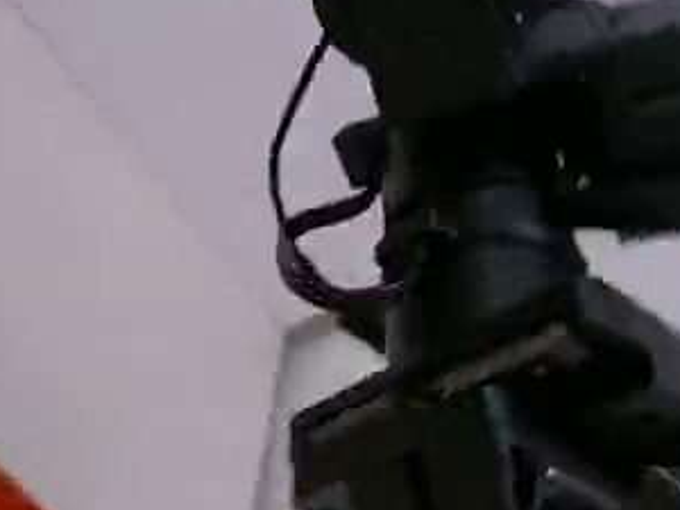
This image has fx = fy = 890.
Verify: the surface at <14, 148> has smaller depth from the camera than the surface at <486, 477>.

no

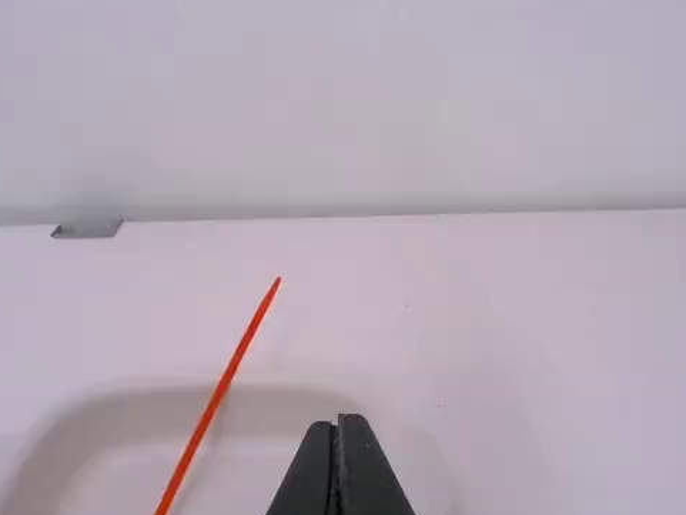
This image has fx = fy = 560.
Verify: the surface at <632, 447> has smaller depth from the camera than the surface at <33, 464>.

no

